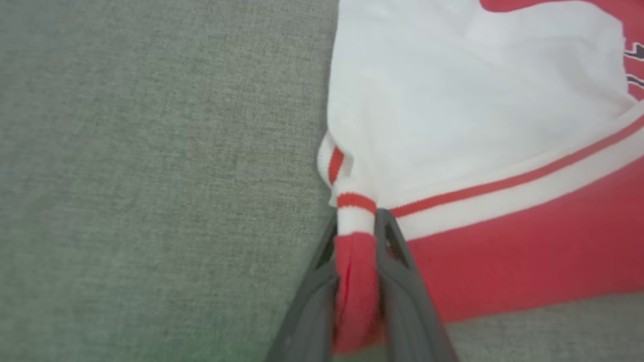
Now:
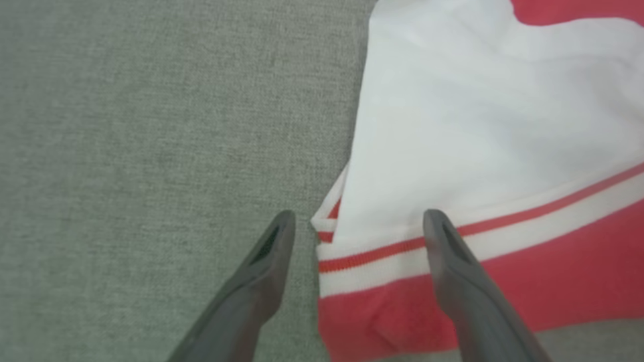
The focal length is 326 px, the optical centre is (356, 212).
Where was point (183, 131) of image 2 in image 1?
[110, 265]
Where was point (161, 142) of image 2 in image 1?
[80, 281]
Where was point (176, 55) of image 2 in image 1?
[108, 152]
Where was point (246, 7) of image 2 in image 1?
[204, 84]
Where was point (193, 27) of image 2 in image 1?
[134, 112]
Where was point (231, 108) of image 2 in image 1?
[176, 230]
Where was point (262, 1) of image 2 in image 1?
[225, 76]
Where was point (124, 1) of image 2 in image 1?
[48, 71]
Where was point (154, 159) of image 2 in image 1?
[69, 308]
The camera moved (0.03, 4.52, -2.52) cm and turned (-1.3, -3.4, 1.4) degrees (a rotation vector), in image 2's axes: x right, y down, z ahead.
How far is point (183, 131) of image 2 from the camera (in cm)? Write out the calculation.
In image 1: (110, 265)
Lens distortion: too large to triangulate
Estimated depth ≈ 12.1 cm
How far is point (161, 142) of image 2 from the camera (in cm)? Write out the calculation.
In image 1: (80, 281)
Lens distortion: too large to triangulate
Estimated depth ≈ 11.9 cm
